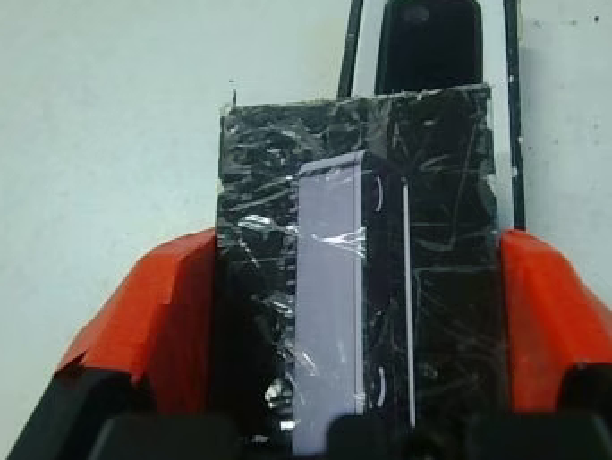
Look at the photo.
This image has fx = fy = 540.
By what amount is the spot at (292, 95) deeper than the lid located at (360, 267)? 0.082 meters behind.
Is the spot at (68, 81) farther from the camera than the spot at (142, 380), or is it the other way around? The spot at (68, 81), I'd say.
depth from camera for the spot at (144, 81) Its depth is about 0.203 meters.
Identify the one closer to the camera: the spot at (34, 305) or the spot at (61, 167). The spot at (34, 305) is nearer.
What's the depth to the spot at (9, 287)? Looks like 0.165 meters.
